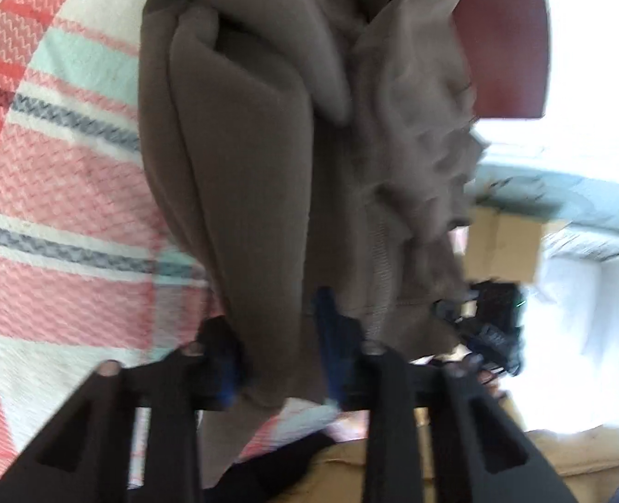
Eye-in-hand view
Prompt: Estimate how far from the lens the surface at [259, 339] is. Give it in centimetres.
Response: 10.2 cm.

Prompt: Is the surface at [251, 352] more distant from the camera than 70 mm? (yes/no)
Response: Yes.

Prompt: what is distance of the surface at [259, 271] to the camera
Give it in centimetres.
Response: 9.5 cm.

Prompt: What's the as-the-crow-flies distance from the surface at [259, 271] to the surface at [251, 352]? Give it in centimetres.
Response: 3.3 cm.

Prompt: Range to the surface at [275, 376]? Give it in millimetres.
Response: 106 mm.

